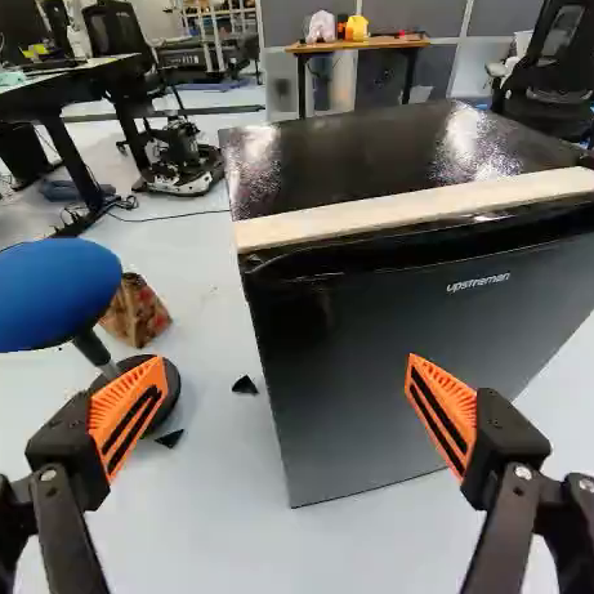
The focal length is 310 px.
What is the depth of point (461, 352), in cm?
40.5
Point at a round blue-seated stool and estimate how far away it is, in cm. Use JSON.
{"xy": [40, 294], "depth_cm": 55.1}
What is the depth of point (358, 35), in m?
2.254
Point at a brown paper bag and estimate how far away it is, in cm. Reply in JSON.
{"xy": [137, 317], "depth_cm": 110.7}
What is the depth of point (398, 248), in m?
0.271
